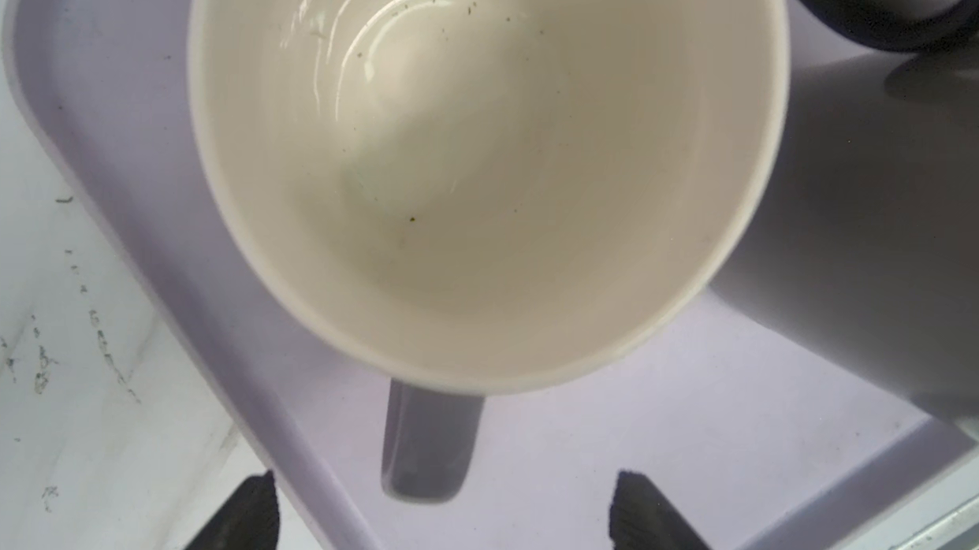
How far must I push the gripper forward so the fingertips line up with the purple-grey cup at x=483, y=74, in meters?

0.088 m

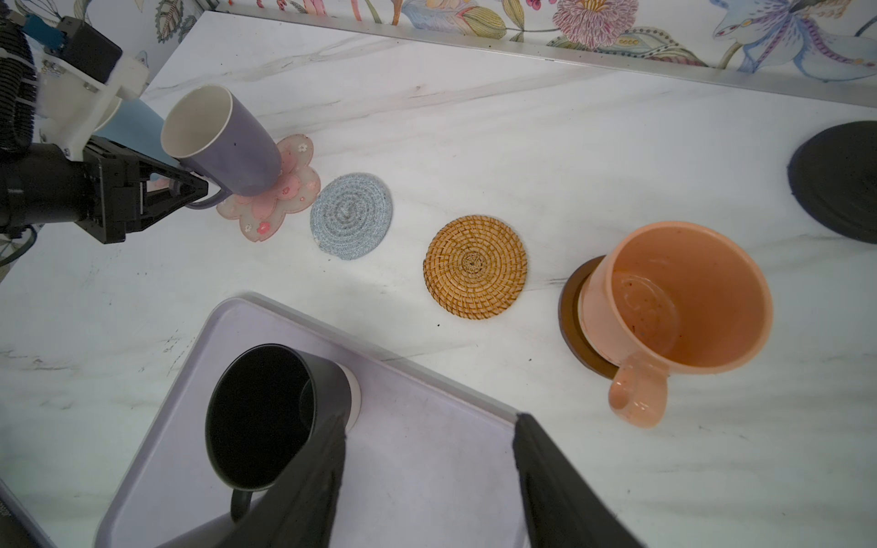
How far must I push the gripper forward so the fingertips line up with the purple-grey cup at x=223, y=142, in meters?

0.263 m

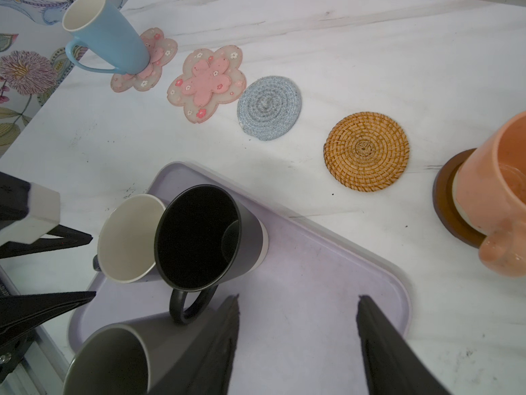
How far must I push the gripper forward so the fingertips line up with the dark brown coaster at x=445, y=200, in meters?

0.159 m

